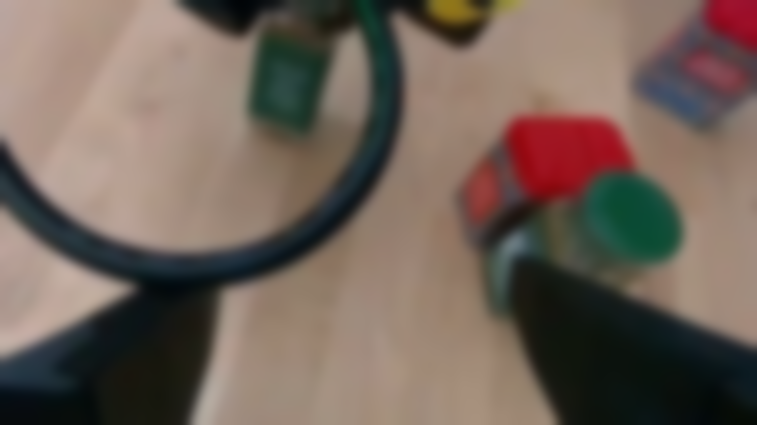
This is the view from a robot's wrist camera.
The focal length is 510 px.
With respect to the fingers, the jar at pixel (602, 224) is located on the right.
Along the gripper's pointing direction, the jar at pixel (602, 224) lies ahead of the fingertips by 9.6 cm.
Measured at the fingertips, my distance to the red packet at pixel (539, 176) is 17.0 cm.
